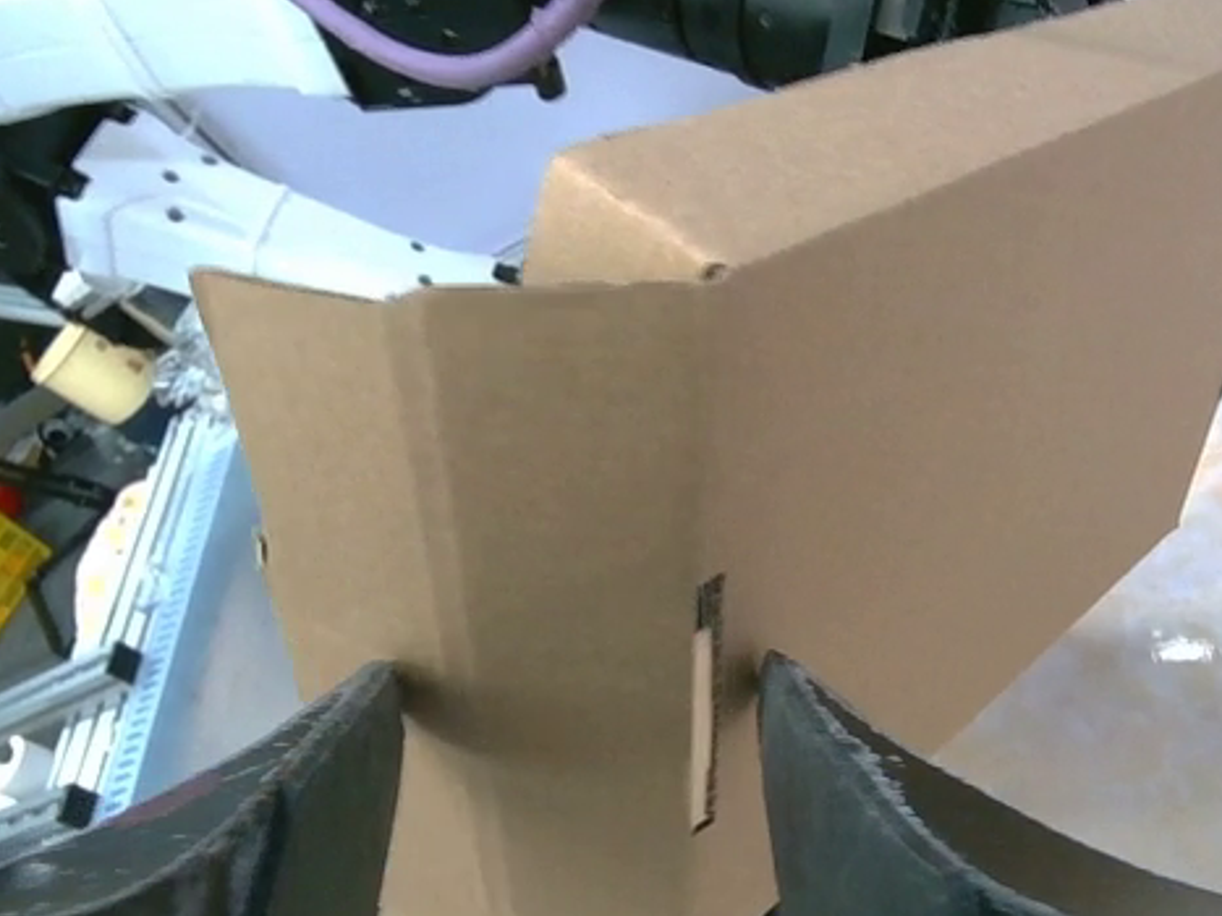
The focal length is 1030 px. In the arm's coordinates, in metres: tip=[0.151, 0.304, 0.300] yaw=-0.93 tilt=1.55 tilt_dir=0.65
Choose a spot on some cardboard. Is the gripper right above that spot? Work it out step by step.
Cardboard: pixel (849, 378)
Where the gripper would land: (581, 681)
Gap right in the picture ≈ 0.050 m
Gap up in the picture ≈ 0.023 m
Picture right, in the arm's axes = (cos(yaw), sin(yaw)) = (cos(-0.93), sin(-0.93)) = (0.598, -0.802)
Picture up, in the arm's axes = (-sin(yaw), cos(yaw)) = (0.802, 0.598)
Move = gap right × picture right + gap up × picture up = 0.050 × (0.598, -0.802) + 0.023 × (0.802, 0.598) = (0.048, -0.026) m
New position = tip + move = (0.151, 0.304) + (0.048, -0.026) = (0.199, 0.278) m
Distance to move = √(0.048² + (-0.026)²) = 0.055 m
Lined up (within 0.02 m)? 0.055 ≥ 0.02, so no
